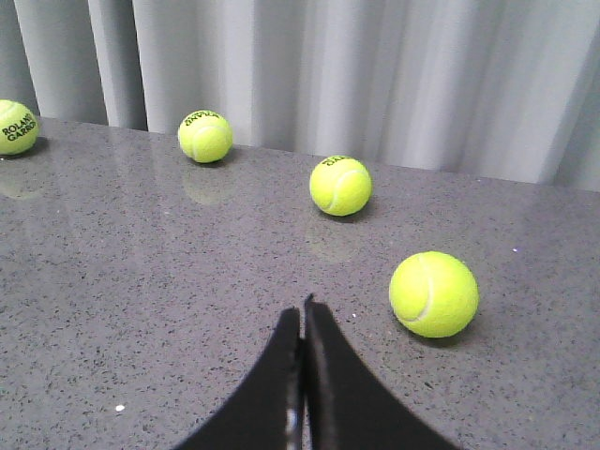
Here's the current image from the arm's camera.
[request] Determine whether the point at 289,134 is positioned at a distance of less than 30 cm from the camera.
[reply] no
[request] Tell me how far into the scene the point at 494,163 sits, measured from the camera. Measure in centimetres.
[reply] approx. 64.2 cm
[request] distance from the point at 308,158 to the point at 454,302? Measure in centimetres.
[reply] approx. 34.4 cm
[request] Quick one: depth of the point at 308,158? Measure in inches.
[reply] approx. 25.2 in
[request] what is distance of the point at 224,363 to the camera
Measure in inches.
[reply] approx. 13.4 in
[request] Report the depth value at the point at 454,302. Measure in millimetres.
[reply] approx. 343 mm
